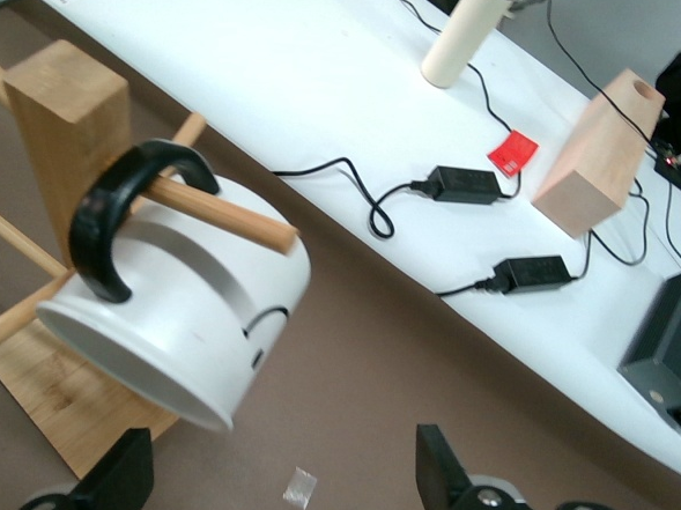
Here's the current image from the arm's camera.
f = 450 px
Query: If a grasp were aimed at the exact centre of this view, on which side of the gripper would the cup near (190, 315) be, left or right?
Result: left
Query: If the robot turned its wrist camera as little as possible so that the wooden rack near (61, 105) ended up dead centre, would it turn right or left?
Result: left
